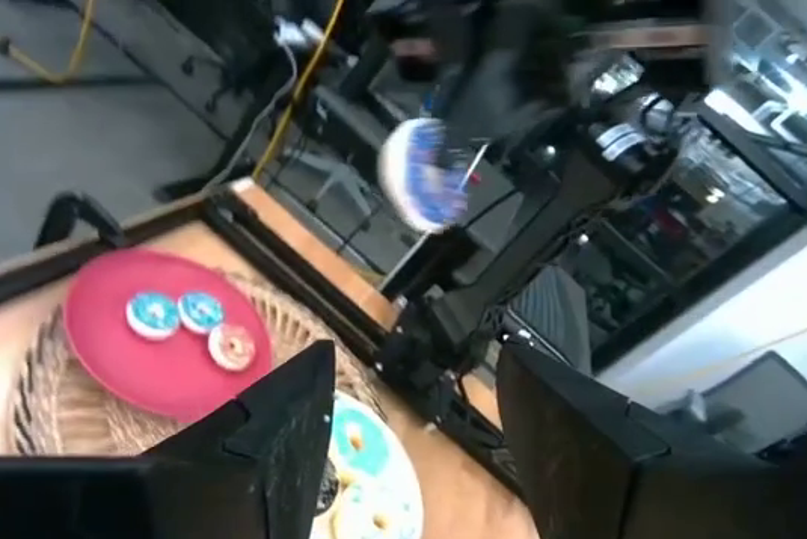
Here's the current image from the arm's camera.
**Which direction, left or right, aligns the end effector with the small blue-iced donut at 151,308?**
left

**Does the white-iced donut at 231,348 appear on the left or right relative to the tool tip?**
left

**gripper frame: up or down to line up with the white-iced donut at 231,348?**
down

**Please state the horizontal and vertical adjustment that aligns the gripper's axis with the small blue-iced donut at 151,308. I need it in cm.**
left: 22.4 and down: 13.1

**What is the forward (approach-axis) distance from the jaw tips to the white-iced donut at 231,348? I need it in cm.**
34.5

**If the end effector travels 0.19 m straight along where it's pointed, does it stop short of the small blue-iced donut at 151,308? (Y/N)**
Y

